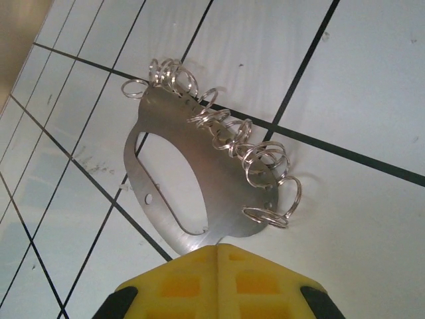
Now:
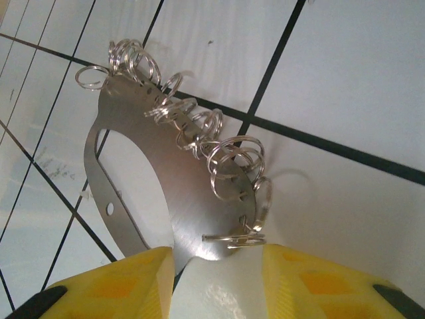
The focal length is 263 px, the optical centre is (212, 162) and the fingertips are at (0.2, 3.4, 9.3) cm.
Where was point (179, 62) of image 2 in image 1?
[213, 79]
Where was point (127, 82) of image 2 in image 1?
[166, 93]
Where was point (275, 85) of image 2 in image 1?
[295, 102]
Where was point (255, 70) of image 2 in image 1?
[279, 89]
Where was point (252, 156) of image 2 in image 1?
[276, 156]
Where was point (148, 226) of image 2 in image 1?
[184, 212]
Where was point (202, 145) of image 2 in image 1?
[237, 147]
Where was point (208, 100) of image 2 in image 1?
[238, 111]
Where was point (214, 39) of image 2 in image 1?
[244, 63]
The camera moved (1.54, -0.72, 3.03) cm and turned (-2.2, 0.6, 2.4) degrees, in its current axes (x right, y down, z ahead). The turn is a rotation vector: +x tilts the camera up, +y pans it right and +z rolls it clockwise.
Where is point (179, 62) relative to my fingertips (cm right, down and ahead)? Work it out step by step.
Match in image 1: (213, 79)
Lens distortion: small
Without the rotation = (213, 79) rotated by (2.2, -0.6, -2.4) degrees = (207, 68)
Disparity in x = 207 - 179 = 28 px
Pixels from centre = 207 - 212 = -5 px
Depth = (focal length * move right - pixels from centre * move ahead) / disparity = (263 * 1.54 - (-5) * 3.03) / 28 = (405.02 - (-15.15)) / 28 = 420.17 / 28 = 15.0 cm
Right of the camera = (x - centre x) * depth / focal length = (179 - 212) * 15.0 / 263 = -1.9 cm
Down from the camera = (y - centre y) * depth / focal length = (62 - 162) * 15.0 / 263 = -5.7 cm
Offset = (right, down, depth) - fingertips = (-1.9, -5.7, 15.0) - (0.2, 3.4, 9.3) = (-2.1, -9.1, 5.7) cm
Would closing now pinch that exact spot? no
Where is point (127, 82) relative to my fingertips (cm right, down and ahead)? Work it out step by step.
Match in image 1: (166, 93)
Lens distortion: small
Without the rotation = (166, 93) rotated by (2.2, -0.6, -2.4) degrees = (160, 84)
Disparity in x = 160 - 127 = 33 px
Pixels from centre = 160 - 212 = -52 px
Depth = (focal length * move right - pixels from centre * move ahead) / disparity = (263 * 1.54 - (-52) * 3.03) / 33 = (405.02 - (-157.56)) / 33 = 562.58 / 33 = 17.0 cm
Right of the camera = (x - centre x) * depth / focal length = (127 - 212) * 17.0 / 263 = -5.5 cm
Down from the camera = (y - centre y) * depth / focal length = (82 - 162) * 17.0 / 263 = -5.2 cm
Offset = (right, down, depth) - fingertips = (-5.5, -5.2, 17.0) - (0.2, 3.4, 9.3) = (-5.7, -8.6, 7.7) cm
Would closing now pinch that exact spot? no
